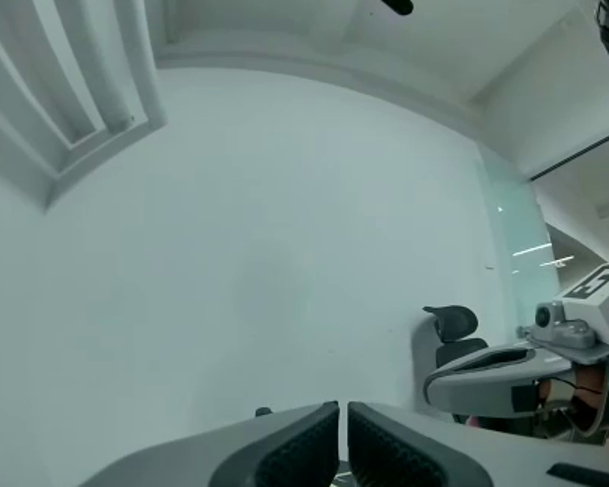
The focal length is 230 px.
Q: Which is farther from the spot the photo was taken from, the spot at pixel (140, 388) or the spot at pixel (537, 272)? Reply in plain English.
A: Looks like the spot at pixel (537, 272).
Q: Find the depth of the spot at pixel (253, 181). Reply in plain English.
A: Somewhere near 101.3cm.
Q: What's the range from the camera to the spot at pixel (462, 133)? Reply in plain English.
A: I'd say 180.2cm.
